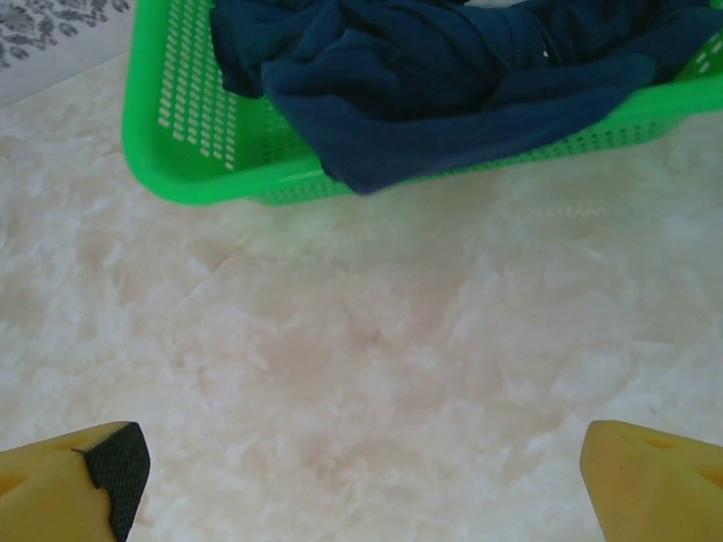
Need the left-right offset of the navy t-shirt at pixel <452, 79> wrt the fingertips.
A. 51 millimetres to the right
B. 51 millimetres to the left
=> A.
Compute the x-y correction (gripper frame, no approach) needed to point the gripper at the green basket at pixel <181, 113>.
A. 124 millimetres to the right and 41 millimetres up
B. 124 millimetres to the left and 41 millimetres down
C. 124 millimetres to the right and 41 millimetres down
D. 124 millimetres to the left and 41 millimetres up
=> D.
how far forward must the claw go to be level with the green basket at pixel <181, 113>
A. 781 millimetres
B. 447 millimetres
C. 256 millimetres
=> C.
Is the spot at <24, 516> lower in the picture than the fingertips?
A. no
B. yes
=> B.
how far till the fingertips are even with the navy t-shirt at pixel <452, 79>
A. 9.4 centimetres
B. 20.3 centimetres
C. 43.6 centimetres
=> B.
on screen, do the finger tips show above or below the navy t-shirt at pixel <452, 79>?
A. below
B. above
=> A.
